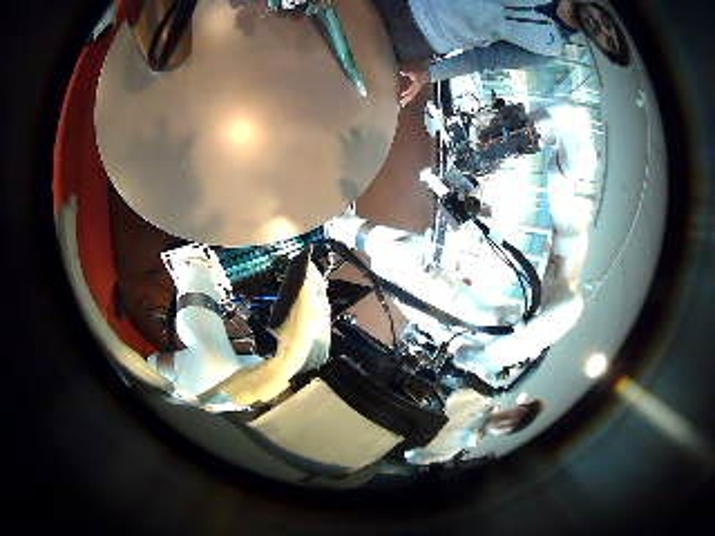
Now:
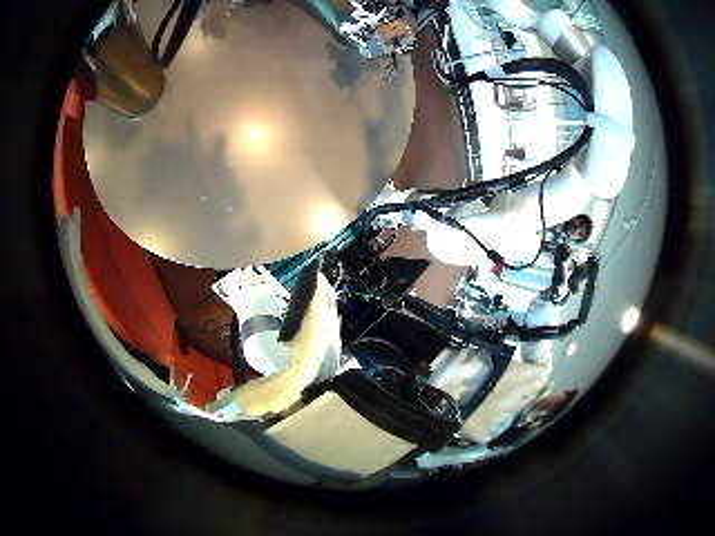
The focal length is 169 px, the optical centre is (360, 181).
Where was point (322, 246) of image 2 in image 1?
[273, 251]
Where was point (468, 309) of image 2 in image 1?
[412, 353]
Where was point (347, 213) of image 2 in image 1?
[304, 224]
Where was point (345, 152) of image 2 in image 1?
[318, 170]
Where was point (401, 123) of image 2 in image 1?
[375, 159]
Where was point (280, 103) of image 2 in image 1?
[276, 111]
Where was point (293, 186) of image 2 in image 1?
[264, 185]
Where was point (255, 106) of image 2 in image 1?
[255, 106]
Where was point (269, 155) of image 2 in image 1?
[252, 151]
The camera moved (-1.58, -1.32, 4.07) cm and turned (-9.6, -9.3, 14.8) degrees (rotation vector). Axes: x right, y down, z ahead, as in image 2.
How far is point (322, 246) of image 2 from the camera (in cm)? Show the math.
In image 1: (273, 251)
Lens distortion: too large to triangulate
Estimated depth ≈ 43.2 cm
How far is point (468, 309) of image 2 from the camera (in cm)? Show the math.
In image 1: (412, 353)
Lens distortion: too large to triangulate
Estimated depth ≈ 314.9 cm
